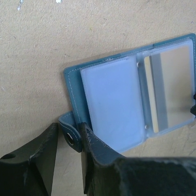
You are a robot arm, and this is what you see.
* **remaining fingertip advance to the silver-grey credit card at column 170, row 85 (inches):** 1.7
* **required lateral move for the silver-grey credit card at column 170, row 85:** right
